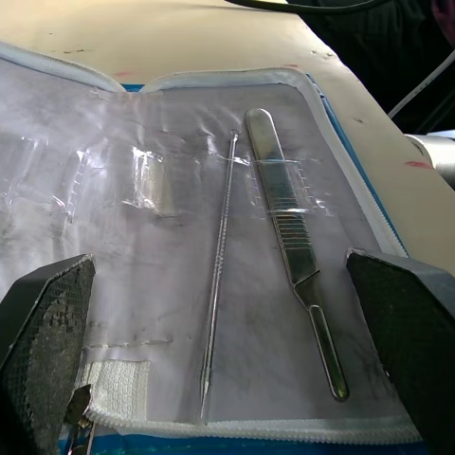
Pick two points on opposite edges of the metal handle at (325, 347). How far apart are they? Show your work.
Actual span ≈ 2.2 cm
Edge pixels: (313, 306), (342, 400)
Span in the image = sqrt((342 - 313)^2 + (400 - 306)^2) = 98 px
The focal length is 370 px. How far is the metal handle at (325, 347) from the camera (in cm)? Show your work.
Depth = focal length * actual span / span in the image = 370 * 2.2 / 98 = 8.3 cm
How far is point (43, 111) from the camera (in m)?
0.15
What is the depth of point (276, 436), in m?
0.07
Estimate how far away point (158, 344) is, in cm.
8.6
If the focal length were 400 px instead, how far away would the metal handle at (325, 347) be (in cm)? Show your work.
Depth = focal length * actual span / span in the image = 400 * 2.2 / 98 = 9.0 cm
